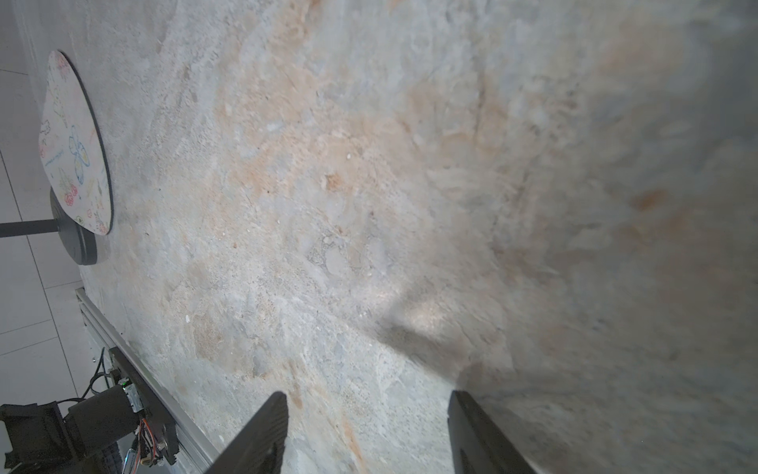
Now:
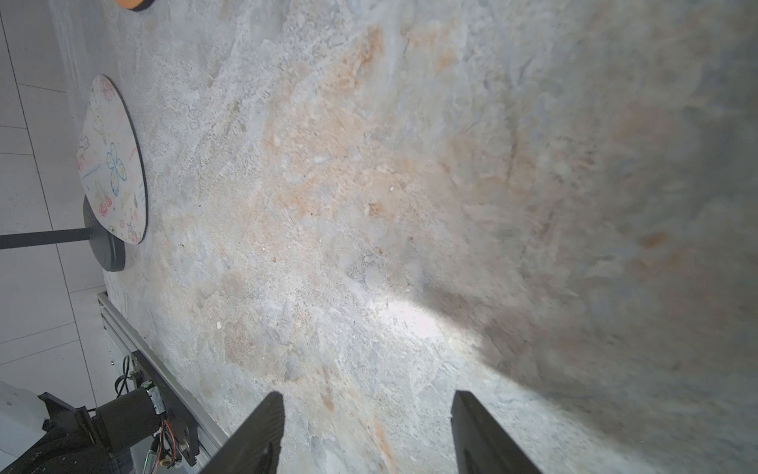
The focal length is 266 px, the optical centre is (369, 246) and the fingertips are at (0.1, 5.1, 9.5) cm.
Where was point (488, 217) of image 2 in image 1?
[454, 183]
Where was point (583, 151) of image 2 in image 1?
[563, 92]
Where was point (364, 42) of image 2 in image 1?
out of view
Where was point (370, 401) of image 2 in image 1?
[337, 398]
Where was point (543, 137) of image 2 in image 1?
[515, 78]
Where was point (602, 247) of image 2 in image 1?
[586, 212]
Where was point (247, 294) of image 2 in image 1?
[211, 284]
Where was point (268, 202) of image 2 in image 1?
[224, 181]
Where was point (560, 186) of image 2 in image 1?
[536, 139]
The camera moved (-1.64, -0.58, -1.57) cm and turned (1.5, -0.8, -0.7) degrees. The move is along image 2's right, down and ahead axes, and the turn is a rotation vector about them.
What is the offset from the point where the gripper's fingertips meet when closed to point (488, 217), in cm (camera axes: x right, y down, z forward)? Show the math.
In image 1: (454, 183)
Lens distortion: small
Corrected for the turn = (454, 183) rotated by (-1.5, 0.8, 0.7) degrees = (458, 191)
Parallax in x = 458 - 488 = -30 px
Pixels from centre = 458 - 369 = 89 px
Depth = (focal length * move right - pixels from centre * move ahead) / parallax = (266 * (-1.64) - 89 * (-1.57)) / (-30) = (-436.24 - (-139.73)) / (-30) = -296.51 / (-30) = 9.9 cm
Right of the camera = (x - centre x) * depth / focal length = (488 - 369) * 9.9 / 266 = 4.4 cm
Down from the camera = (y - centre y) * depth / focal length = (217 - 246) * 9.9 / 266 = -1.1 cm
Offset = (right, down, depth) - fingertips = (4.4, -1.1, 9.9) - (0.1, 5.1, 9.5) = (4.3, -6.2, 0.4) cm
Between the fingers? no
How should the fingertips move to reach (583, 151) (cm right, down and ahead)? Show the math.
In image 1: (563, 92)
Lens distortion: small
Corrected for the turn = (563, 92) rotated by (-1.5, 0.8, 0.7) degrees = (568, 102)
Parallax in y = 102 - 151 = -49 px
Pixels from centre = 102 - 246 = -144 px
Depth = (focal length * move down - pixels from centre * move ahead) / parallax = (266 * (-0.58) - (-144) * (-1.57)) / (-49) = (-154.28 - 226.08) / (-49) = -380.36 / (-49) = 7.8 cm
Right of the camera ≈ 6.3 cm
Down from the camera ≈ -2.6 cm
Offset = (right, down, depth) - fingertips = (6.3, -2.6, 7.8) - (0.1, 5.1, 9.5) = (6.2, -7.7, -1.7) cm
Between the fingers? no
